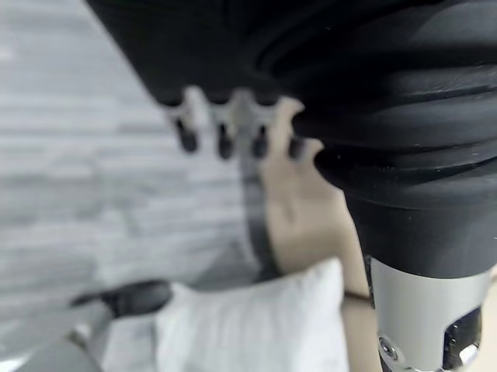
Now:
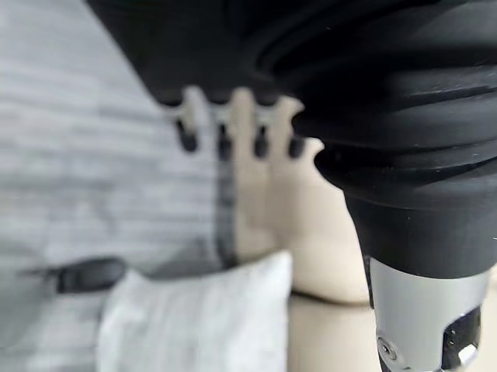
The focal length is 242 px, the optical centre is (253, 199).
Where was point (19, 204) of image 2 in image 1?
[59, 230]
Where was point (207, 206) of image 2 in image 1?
[237, 209]
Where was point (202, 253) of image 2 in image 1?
[238, 257]
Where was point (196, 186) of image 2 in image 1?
[224, 190]
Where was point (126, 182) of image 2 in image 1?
[156, 195]
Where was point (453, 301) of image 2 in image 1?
on the gripper
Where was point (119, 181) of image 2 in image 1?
[150, 195]
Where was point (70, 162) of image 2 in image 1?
[100, 182]
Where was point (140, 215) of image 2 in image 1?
[174, 227]
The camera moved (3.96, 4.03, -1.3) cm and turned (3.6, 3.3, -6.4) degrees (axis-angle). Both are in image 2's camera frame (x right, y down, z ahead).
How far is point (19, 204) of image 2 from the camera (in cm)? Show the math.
Match in image 1: (59, 230)
Lens distortion: small
Corrected for the turn = (59, 230) rotated by (-3.6, -3.3, 6.4) degrees = (30, 224)
Disparity in y = 224 - 204 = 20 px
Pixels from centre = 224 - 199 = 25 px
Depth = (focal length × move down - pixels from centre × move ahead) / disparity = (242 × 4.03 - 25 × (-1.3)) / 20 = (975.26 - (-32.5)) / 20 = 1007.76 / 20 = 50.4 cm
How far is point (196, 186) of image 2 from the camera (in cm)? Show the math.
Match in image 1: (224, 190)
Lens distortion: small
Corrected for the turn = (224, 190) rotated by (-3.6, -3.3, 6.4) degrees = (210, 201)
Disparity in y = 201 - 186 = 15 px
Pixels from centre = 201 - 199 = 2 px
Depth = (focal length × move down - pixels from centre × move ahead) / disparity = (242 × 4.03 - 2 × (-1.3)) / 15 = (975.26 - (-2.6)) / 15 = 977.86 / 15 = 65.2 cm
